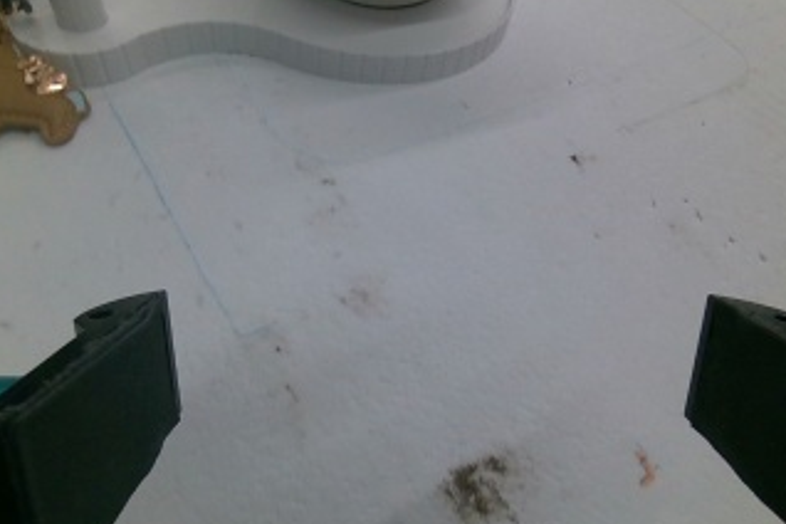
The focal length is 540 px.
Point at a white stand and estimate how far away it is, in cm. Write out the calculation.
Location: (349, 45)
Endpoints: (18, 38), (502, 38)
Apparent size = 502 - 18 = 484 px
Actual size: about 22.5 cm
Depth = focal length * actual size / apparent size = 540 * 22.5 / 484 = 25.1 cm
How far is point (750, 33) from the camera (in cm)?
33.6
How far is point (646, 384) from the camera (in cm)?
18.7
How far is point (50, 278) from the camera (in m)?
0.179
